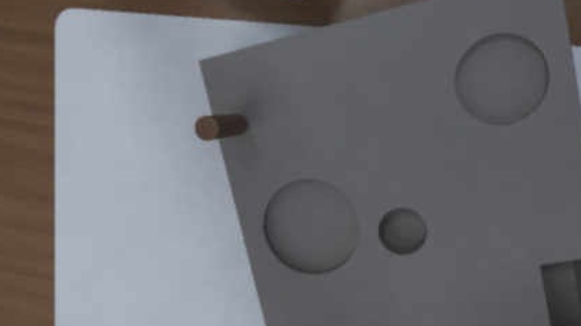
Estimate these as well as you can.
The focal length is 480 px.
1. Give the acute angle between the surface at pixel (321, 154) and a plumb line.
90 deg
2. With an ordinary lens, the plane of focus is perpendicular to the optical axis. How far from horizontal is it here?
15 deg
